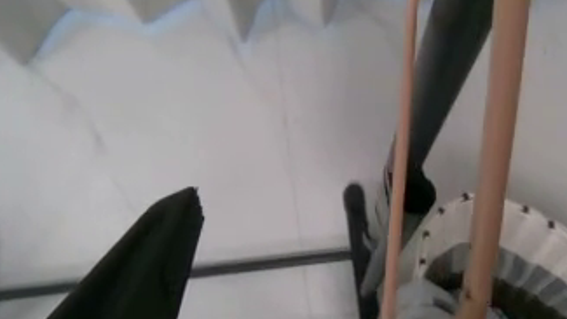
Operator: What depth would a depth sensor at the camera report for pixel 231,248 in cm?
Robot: From the look of it, pixel 231,248 is 107.9 cm from the camera.
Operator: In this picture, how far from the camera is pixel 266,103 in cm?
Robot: The camera sees pixel 266,103 at a depth of 115.6 cm.
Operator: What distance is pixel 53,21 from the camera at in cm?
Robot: In this image, the depth of pixel 53,21 is roughly 121.0 cm.
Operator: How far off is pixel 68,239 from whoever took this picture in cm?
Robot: Relative to the camera, pixel 68,239 sits at a depth of 111.4 cm.
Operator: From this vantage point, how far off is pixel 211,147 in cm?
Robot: The camera sees pixel 211,147 at a depth of 114.0 cm.
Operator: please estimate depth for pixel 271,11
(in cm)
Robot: Measured from the camera, pixel 271,11 is 120.5 cm away.
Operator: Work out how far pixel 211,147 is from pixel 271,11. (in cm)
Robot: From pixel 211,147 to pixel 271,11 it is 30.8 cm.
